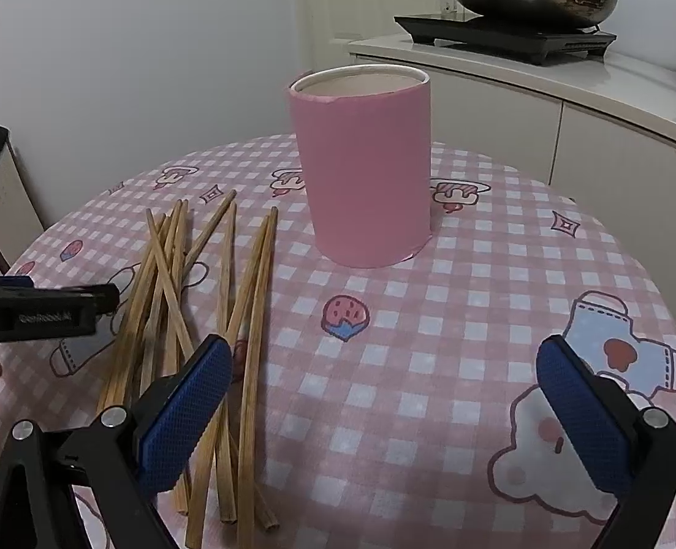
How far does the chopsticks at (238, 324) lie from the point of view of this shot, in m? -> 0.211
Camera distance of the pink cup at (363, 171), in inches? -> 7.6
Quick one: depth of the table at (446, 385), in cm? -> 16.8
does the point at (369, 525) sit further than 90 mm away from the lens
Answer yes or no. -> yes
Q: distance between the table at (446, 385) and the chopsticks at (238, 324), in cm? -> 11.7
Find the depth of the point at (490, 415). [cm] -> 15.2
